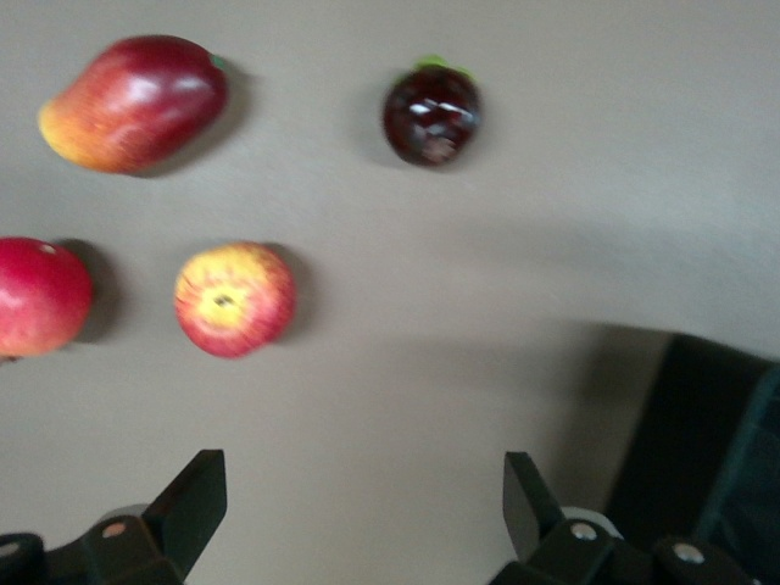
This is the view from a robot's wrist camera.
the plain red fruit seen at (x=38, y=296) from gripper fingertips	25.5 centimeters
